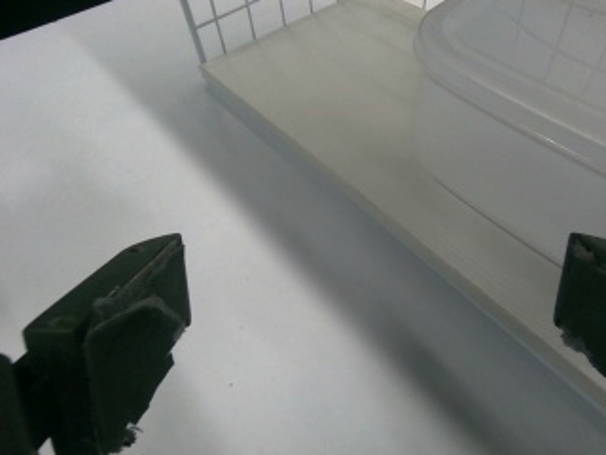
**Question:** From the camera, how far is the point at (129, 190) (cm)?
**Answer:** around 23.1 cm

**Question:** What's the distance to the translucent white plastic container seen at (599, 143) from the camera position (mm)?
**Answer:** around 108 mm

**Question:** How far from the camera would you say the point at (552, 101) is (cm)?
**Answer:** around 11.9 cm

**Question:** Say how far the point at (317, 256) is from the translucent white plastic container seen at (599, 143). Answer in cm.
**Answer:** around 11.8 cm

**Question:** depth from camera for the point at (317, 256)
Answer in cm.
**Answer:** around 19.1 cm

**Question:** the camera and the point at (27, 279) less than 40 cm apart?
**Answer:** yes

